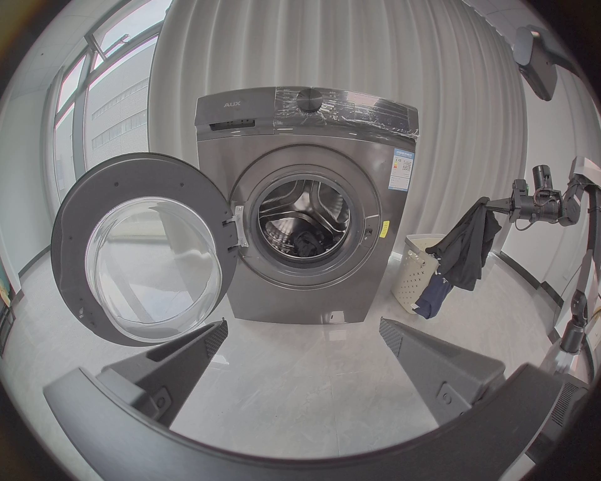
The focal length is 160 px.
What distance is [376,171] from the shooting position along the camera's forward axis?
0.382 m

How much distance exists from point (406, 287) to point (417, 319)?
0.185m

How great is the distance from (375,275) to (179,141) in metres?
1.240

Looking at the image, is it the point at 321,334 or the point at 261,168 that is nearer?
the point at 261,168

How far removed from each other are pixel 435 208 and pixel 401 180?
99.8 centimetres

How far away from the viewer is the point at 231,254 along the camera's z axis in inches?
17.06

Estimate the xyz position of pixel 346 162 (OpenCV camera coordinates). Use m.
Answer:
(0.117, -0.197, 0.379)

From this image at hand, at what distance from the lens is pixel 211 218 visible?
1.172 ft

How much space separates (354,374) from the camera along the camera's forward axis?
47.9 cm

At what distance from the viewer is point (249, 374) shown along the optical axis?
46.8 cm

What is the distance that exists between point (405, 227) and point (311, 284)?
0.957 meters

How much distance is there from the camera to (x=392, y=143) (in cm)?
34.4

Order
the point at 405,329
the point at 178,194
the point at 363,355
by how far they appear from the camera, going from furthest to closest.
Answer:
the point at 363,355, the point at 178,194, the point at 405,329

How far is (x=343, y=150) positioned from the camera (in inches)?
14.19

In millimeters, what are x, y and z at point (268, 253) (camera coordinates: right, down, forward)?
(-102, 42, 517)

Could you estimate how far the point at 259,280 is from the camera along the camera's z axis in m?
0.550

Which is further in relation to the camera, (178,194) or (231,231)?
(231,231)
